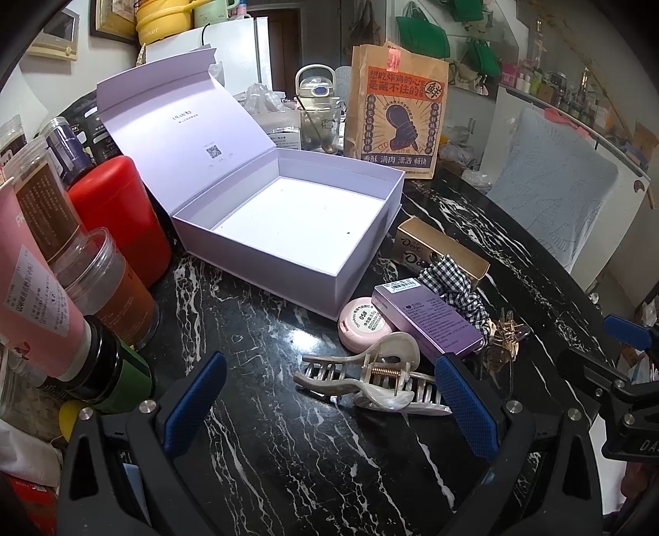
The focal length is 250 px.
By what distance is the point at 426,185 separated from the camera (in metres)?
0.41

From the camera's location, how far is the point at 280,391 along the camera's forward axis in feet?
0.62

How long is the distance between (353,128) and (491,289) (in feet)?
1.06

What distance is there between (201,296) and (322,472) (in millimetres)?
211

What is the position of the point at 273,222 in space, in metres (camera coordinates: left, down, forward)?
(0.073, -0.076, 0.329)

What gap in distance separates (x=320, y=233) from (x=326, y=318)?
12.0 centimetres

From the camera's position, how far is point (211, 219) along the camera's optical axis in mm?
317

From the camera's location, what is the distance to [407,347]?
0.504 feet

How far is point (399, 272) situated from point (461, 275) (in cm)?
7.8

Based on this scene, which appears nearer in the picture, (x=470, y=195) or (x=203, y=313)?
(x=203, y=313)

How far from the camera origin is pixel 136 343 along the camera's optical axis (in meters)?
0.20

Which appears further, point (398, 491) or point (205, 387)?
point (398, 491)

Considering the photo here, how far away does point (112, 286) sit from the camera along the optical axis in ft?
0.52

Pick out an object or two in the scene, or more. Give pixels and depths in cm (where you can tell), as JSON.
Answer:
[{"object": "gold Dove box", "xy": [443, 252], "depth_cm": 22.8}, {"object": "black marble table", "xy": [264, 445], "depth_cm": 15.8}, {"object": "cushioned chair", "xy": [552, 198]}, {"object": "gingham scrunchie", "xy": [457, 289], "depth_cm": 20.3}, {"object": "open lilac gift box", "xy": [231, 231]}, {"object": "water jug", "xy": [317, 109]}]

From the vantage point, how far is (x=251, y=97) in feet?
1.32

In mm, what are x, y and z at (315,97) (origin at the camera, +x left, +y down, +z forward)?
(28, -404, 456)

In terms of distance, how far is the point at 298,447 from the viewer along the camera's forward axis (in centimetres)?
15.8

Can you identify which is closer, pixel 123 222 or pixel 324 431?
pixel 324 431
